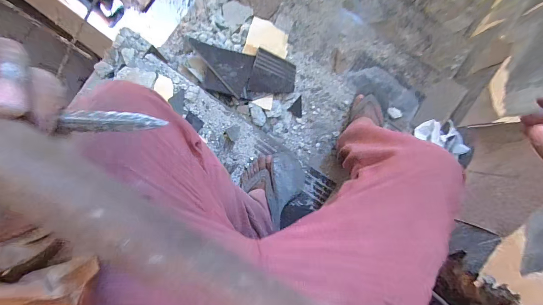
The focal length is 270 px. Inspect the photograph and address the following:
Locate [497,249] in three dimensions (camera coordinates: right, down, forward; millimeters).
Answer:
(425, 182, 558)

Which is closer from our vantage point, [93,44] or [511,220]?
[511,220]

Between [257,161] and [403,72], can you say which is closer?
[257,161]

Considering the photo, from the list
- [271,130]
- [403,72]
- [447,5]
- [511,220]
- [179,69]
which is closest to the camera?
[511,220]

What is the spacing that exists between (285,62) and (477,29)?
90.2 cm

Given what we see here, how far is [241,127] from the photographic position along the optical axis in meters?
0.648

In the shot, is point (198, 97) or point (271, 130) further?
point (271, 130)

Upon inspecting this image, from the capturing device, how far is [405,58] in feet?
3.355

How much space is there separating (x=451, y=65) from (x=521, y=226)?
2.861 feet

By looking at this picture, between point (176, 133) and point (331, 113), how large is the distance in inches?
24.25

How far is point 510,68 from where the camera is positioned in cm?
86.2

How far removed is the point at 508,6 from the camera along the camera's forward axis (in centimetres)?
108.2

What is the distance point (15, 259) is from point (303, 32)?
3.409 ft

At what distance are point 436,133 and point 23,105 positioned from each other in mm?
875

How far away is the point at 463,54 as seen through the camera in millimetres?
1172

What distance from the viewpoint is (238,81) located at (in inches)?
27.49

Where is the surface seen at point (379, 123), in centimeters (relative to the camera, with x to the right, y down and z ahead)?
(29.5, -8.2, 78.3)

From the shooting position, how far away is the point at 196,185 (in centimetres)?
31.5

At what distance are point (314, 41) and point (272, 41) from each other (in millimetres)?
288

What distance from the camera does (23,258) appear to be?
13.8 centimetres

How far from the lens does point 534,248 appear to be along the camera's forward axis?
0.502 metres

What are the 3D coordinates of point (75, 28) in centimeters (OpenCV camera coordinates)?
(-101.2, -63.7, 132.5)

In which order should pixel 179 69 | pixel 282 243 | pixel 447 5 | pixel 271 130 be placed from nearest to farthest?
pixel 282 243
pixel 179 69
pixel 271 130
pixel 447 5
